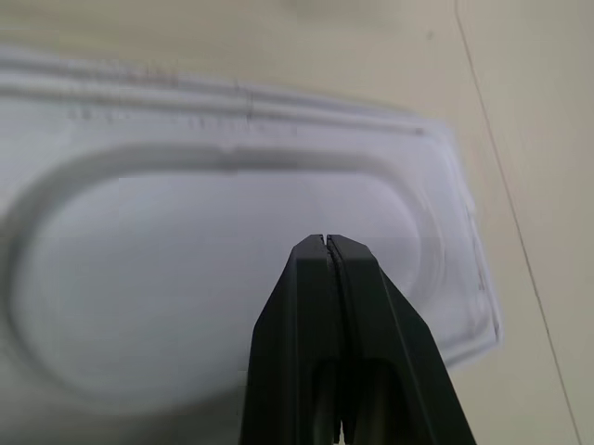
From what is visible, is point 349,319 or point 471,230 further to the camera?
point 471,230

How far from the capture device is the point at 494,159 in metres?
0.224

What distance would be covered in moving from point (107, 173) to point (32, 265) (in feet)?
0.103

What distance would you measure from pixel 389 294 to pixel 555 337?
202 millimetres

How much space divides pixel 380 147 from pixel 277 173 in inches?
2.20

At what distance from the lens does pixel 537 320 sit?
20.3 cm

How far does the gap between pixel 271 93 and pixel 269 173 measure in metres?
0.031

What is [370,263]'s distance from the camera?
0.245 feet

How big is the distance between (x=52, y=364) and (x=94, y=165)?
5.0cm

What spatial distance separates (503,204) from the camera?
0.708 ft

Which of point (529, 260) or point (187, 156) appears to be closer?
point (187, 156)

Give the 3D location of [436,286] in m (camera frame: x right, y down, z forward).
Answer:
(0.061, 0.027, 0.154)

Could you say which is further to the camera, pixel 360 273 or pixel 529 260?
pixel 529 260

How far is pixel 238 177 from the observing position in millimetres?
118

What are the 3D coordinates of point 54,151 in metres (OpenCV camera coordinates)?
(-0.060, -0.018, 0.092)

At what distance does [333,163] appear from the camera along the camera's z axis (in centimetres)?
14.2

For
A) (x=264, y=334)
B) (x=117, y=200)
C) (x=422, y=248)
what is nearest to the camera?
(x=264, y=334)

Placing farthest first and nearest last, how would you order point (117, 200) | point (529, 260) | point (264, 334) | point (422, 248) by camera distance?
point (529, 260) > point (422, 248) > point (117, 200) > point (264, 334)

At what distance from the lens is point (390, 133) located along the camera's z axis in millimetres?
167

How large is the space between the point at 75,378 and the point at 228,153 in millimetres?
73

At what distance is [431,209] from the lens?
16.7 cm

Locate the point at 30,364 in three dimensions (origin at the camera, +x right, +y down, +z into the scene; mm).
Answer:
(-54, 30, 75)

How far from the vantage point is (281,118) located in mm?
131
